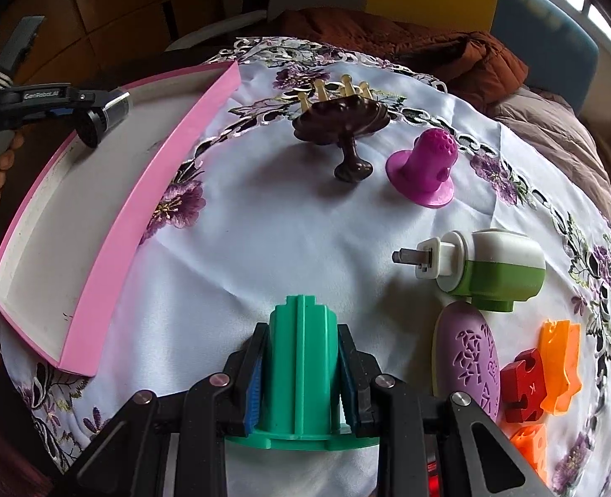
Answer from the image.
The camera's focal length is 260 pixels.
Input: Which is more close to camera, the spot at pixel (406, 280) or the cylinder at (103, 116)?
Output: spot at pixel (406, 280)
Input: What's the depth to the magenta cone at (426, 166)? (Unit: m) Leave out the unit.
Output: 0.154
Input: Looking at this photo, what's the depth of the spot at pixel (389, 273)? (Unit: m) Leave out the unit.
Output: 0.140
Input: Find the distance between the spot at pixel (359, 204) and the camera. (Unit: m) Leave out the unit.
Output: 0.162
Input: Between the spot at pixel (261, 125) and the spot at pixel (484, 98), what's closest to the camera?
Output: spot at pixel (261, 125)
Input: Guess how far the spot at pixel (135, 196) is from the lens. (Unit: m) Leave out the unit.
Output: 0.126
